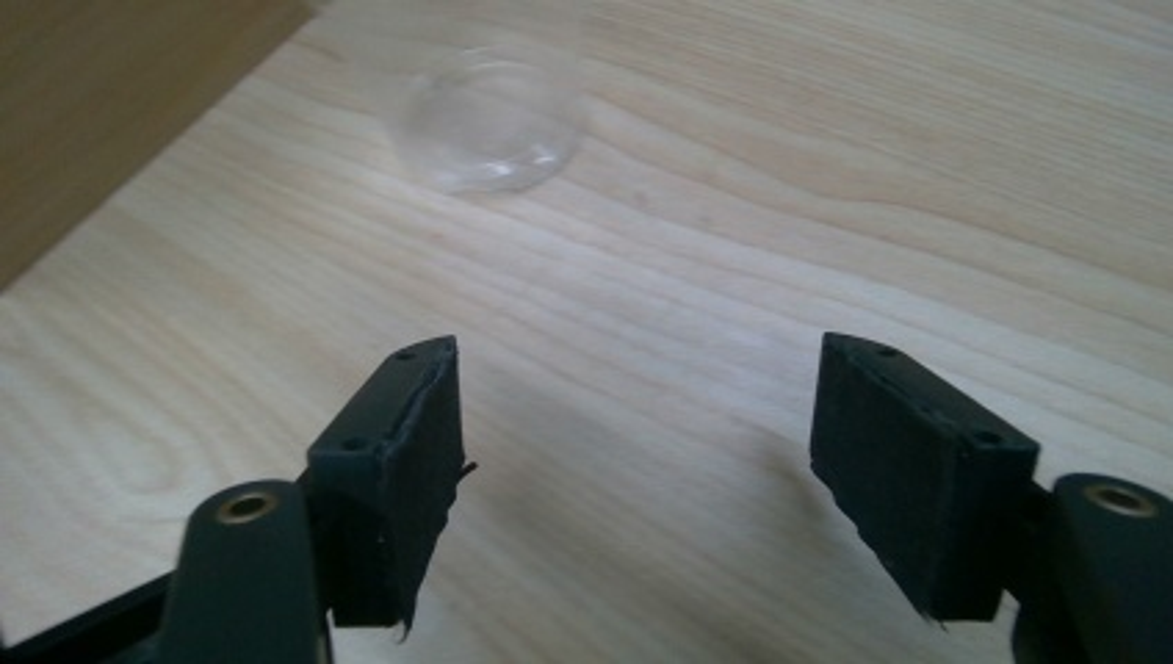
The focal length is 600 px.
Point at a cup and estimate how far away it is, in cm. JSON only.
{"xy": [466, 62], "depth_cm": 17.0}
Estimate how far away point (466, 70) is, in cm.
16.9
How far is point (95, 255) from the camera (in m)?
0.148
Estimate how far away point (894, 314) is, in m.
0.126
